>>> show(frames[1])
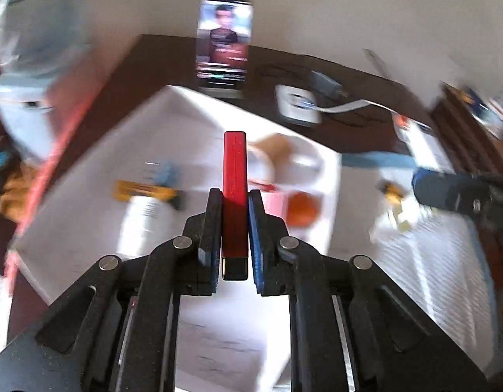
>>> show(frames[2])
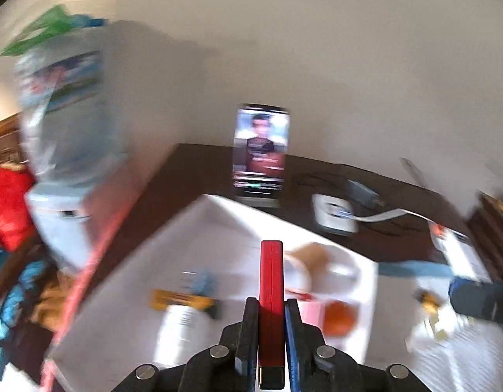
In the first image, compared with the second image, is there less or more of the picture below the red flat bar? More.
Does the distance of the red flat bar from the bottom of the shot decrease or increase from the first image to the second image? Decrease.
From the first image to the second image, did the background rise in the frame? No.
